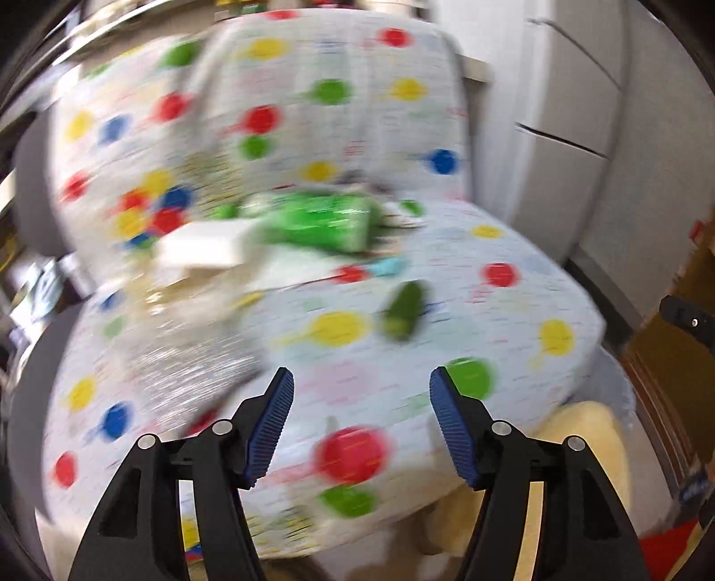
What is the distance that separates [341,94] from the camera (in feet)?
0.984

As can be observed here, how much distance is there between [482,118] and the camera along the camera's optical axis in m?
0.494

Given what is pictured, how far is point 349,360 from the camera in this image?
0.214m

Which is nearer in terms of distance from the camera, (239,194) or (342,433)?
(342,433)

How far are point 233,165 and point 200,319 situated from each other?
0.219 m

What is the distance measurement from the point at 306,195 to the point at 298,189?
2.4cm

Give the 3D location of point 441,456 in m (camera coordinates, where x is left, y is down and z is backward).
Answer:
(-0.057, 0.106, -0.166)

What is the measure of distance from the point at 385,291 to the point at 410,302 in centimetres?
5.0

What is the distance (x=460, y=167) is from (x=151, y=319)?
0.486 metres

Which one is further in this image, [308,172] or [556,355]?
[308,172]

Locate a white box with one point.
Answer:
(201, 248)

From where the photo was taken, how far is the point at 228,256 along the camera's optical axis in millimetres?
236

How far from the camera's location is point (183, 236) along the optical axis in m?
0.240

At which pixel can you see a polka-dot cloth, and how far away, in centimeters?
[447,313], 25.5 centimeters

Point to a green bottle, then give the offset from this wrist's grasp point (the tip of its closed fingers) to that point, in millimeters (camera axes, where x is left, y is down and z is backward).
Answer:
(322, 221), offset (41, -124, -158)

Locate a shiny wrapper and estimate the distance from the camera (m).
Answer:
[188,367], 0.181 m

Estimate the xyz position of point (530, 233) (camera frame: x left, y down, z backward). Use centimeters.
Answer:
(-45.4, -18.9, -61.8)

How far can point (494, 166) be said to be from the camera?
52.9 cm

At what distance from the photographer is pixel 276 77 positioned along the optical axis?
0.255m

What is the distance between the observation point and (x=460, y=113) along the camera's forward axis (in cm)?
35.0

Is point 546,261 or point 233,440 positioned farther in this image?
point 546,261
